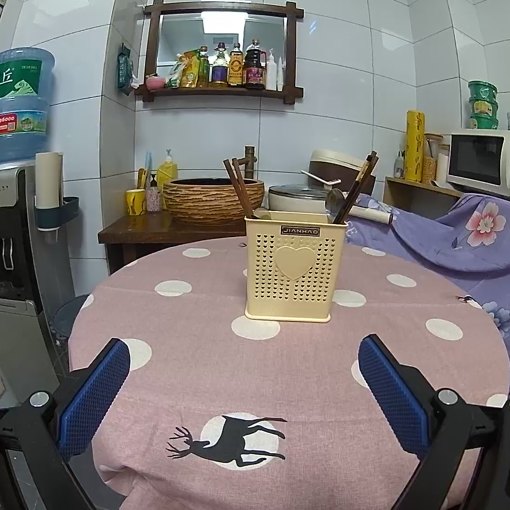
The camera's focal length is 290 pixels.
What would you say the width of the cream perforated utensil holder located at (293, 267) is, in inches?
5.2 in
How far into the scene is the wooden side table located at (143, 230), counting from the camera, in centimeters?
92.5 cm
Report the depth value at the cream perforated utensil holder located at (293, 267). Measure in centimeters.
40.2 cm
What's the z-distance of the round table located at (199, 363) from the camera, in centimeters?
33.5 cm
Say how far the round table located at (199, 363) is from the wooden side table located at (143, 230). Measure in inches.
27.3 in
